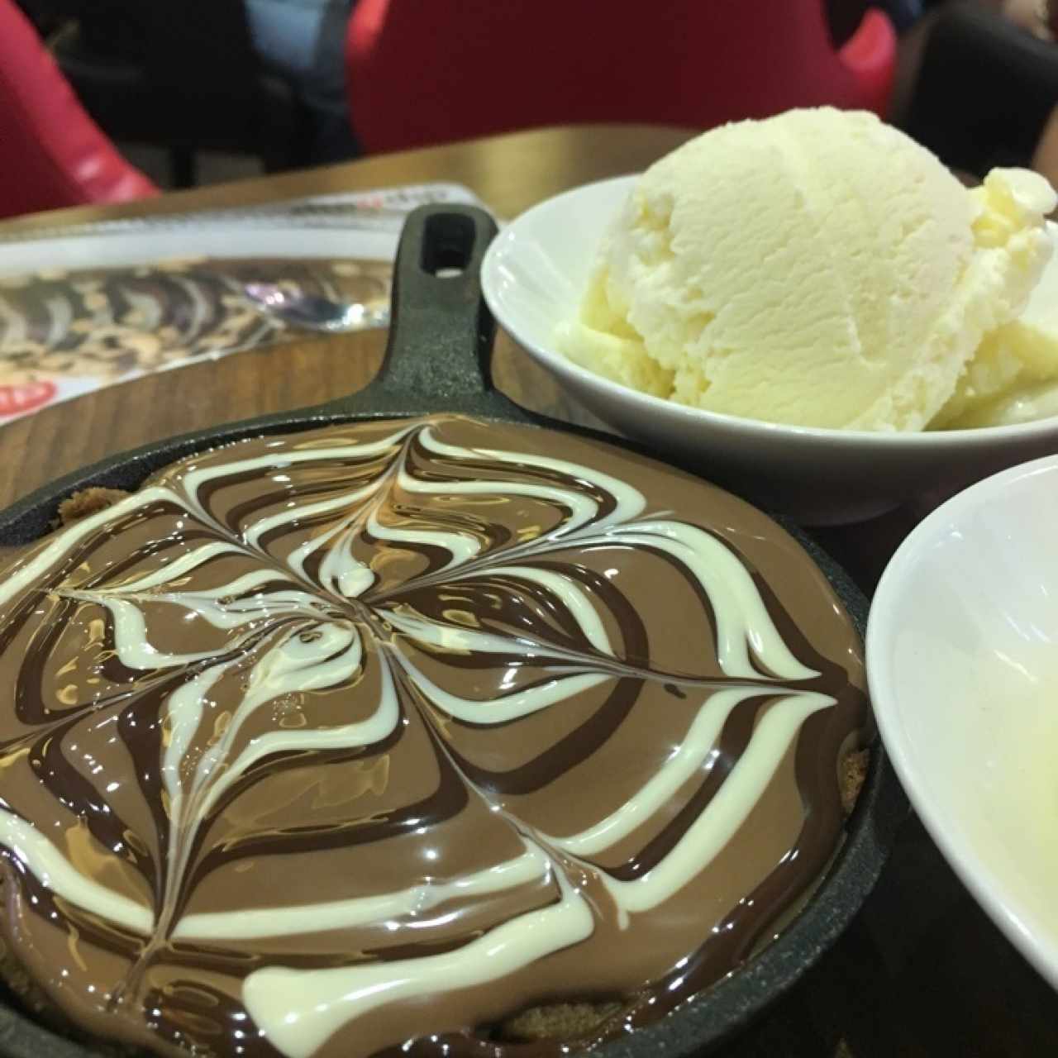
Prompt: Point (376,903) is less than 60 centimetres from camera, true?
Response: Yes.

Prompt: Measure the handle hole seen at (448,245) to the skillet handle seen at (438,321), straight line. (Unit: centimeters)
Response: 4.6

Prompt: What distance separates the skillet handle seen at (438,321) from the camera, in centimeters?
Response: 41.3

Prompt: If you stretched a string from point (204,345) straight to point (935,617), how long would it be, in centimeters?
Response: 26.4

